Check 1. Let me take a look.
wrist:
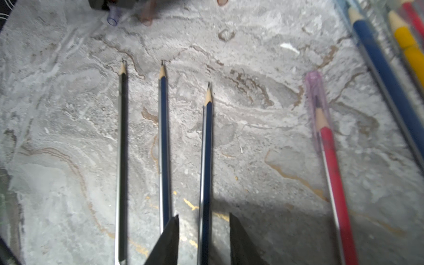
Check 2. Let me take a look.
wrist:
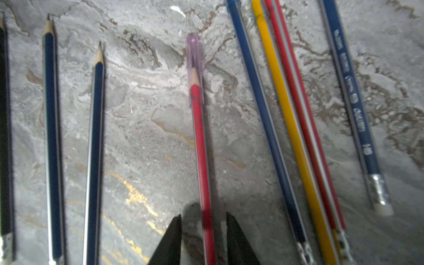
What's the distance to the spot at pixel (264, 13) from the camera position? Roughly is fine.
11 centimetres
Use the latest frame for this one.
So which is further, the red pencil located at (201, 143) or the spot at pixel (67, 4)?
The spot at pixel (67, 4)
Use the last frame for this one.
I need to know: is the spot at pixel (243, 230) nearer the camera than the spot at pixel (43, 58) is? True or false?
True
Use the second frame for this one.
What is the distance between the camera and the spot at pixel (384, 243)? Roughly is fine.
9 centimetres
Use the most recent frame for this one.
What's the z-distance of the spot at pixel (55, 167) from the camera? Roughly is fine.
11 centimetres
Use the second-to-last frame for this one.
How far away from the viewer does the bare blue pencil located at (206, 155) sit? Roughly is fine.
12 centimetres
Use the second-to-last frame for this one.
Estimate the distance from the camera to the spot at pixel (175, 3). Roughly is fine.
17 centimetres
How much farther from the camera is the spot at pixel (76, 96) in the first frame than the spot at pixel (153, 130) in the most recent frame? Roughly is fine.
7 centimetres
